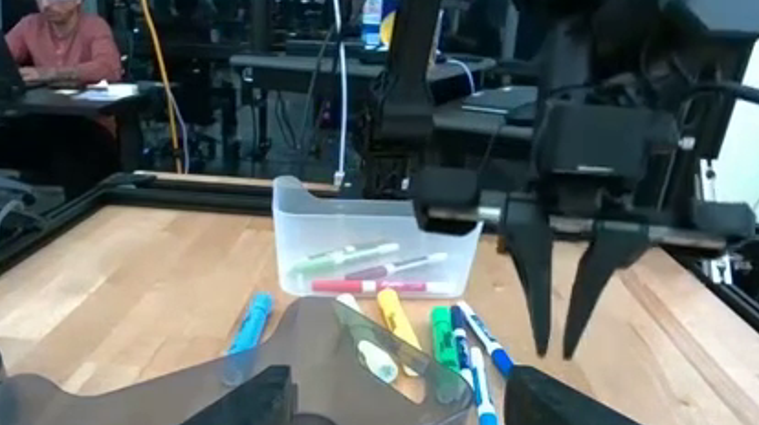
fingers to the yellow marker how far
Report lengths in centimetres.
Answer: 42.4 cm away.
